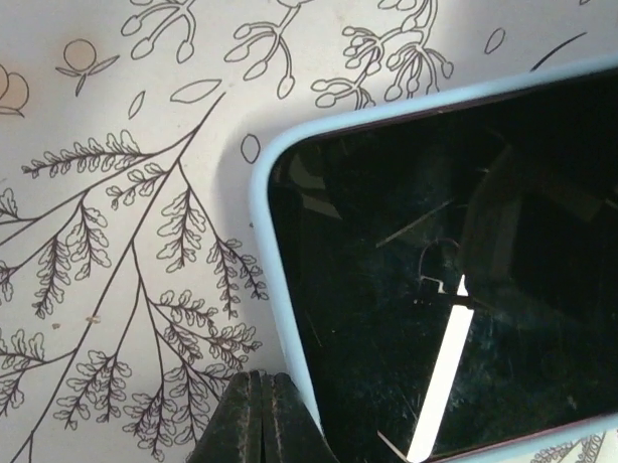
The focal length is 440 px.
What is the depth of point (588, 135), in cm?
9.3
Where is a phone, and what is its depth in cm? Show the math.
Location: (466, 208)
Opposite edges: (456, 91), (535, 449)
Size in pixels = sqrt((535 - 456)^2 + (449 - 91)^2) = 367 px
Real size ≈ 8.1 cm
Distance = focal length * real size / size in pixels = 440 * 8.1 / 367 = 9.7 cm
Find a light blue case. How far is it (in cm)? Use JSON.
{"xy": [385, 113], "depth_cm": 9.4}
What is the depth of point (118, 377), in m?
0.10
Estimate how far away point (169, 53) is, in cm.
9.4
